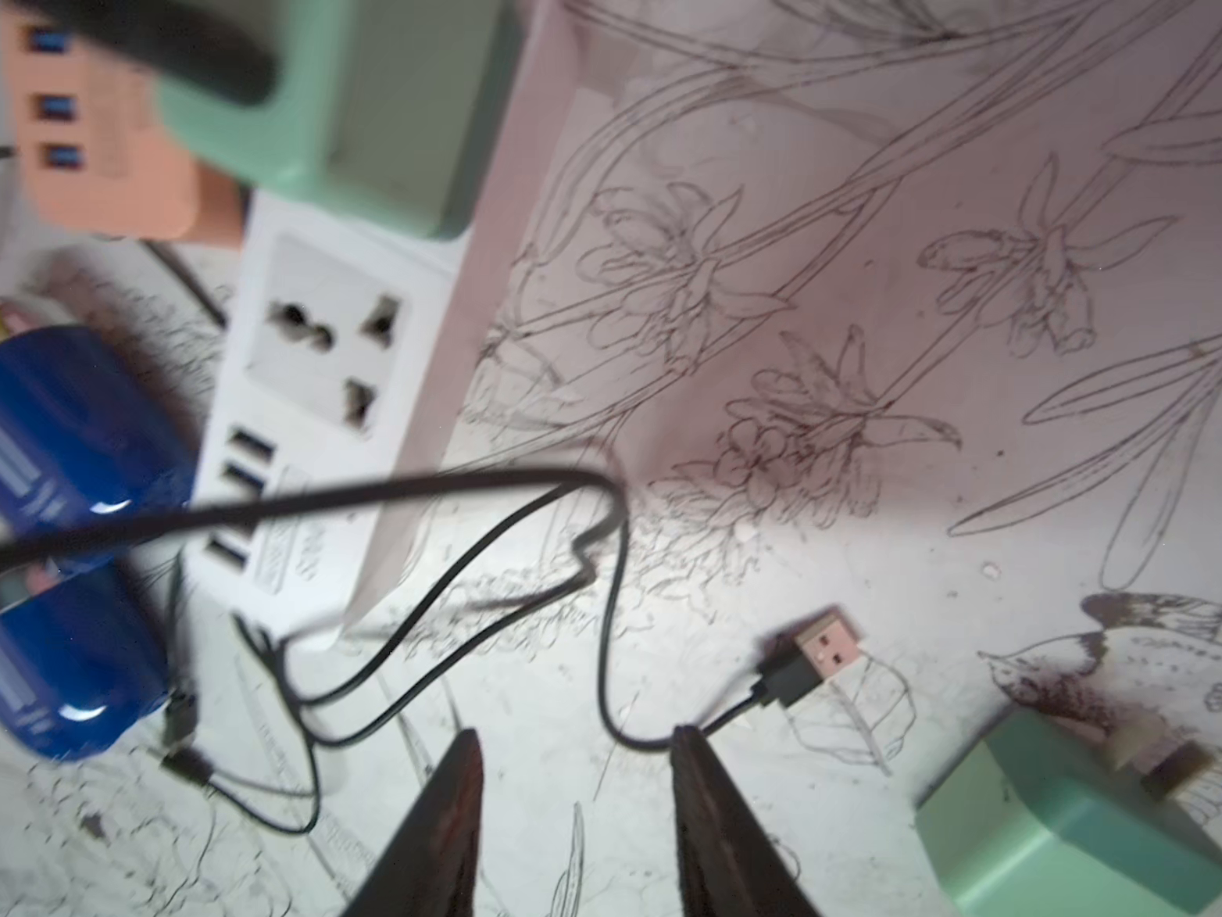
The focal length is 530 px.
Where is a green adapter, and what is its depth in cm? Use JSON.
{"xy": [367, 138], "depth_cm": 6.9}
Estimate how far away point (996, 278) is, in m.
0.12
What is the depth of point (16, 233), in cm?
16.6
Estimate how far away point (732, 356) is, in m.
0.13
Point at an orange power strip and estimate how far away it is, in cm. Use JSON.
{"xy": [112, 177], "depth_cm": 12.1}
